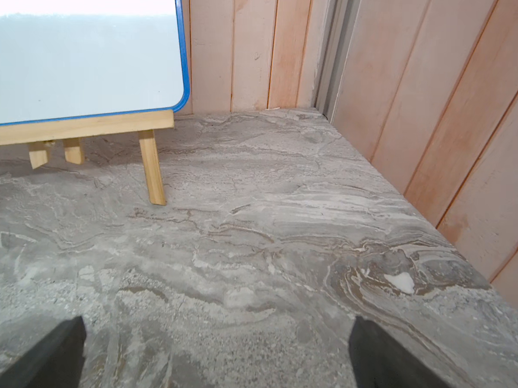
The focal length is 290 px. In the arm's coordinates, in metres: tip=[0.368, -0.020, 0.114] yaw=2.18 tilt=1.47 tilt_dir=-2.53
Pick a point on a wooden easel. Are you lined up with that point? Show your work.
Wooden easel: at (30, 132)
Where the gripper would land, going straight down: below the picture
Offset right in the picture: about -0.161 m
Offset up in the picture: about 0.166 m
Picture right, in the arm's axes = (cos(yaw), sin(yaw)) = (cos(2.18), sin(2.18)) = (-0.572, 0.820)
Picture up, in the arm's axes = (-sin(yaw), cos(yaw)) = (-0.820, -0.572)
Move = offset right * picture right + offset up * picture up = -0.161 * (-0.572, 0.820) + 0.166 * (-0.820, -0.572) = (-0.044, -0.227) m
Goal = tip + move = (0.368, -0.020) + (-0.044, -0.227) = (0.324, -0.247) m
Distance to move = sqrt((-0.044)^2 + (-0.227)^2) = 0.231 m
Lined up (within 0.02 m)? 0.231 >= 0.02, so no
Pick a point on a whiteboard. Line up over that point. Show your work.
Whiteboard: at (1, 19)
Where the gripper would land, going straight down: below the picture
Offset right in the picture: about -0.181 m
Offset up in the picture: about 0.207 m
Picture right, in the arm's axes = (cos(yaw), sin(yaw)) = (cos(2.18), sin(2.18)) = (-0.572, 0.820)
Picture up, in the arm's axes = (-sin(yaw), cos(yaw)) = (-0.820, -0.572)
Move = offset right * picture right + offset up * picture up = -0.181 * (-0.572, 0.820) + 0.207 * (-0.820, -0.572) = (-0.066, -0.267) m
Goal = tip + move = (0.368, -0.020) + (-0.066, -0.267) = (0.302, -0.287) m
Distance to move = sqrt((-0.066)^2 + (-0.267)^2) = 0.275 m
Already lined up (within 0.02 m)? 0.275 >= 0.02, so no
